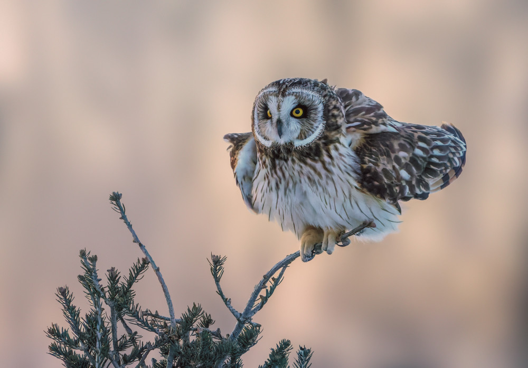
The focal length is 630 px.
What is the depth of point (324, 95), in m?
0.649
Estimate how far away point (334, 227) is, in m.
0.712
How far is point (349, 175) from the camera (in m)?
0.667
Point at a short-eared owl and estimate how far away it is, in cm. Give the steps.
Position in the image: (338, 160)
Endpoints: (230, 154), (460, 169)
Apparent span = √((460 − 230)² + (169 − 154)²) = 230 px
Physical span ≈ 25.0 cm
Distance = focal length × physical span ÷ apparent span = 630 × 25.0 ÷ 230 = 68.5 cm
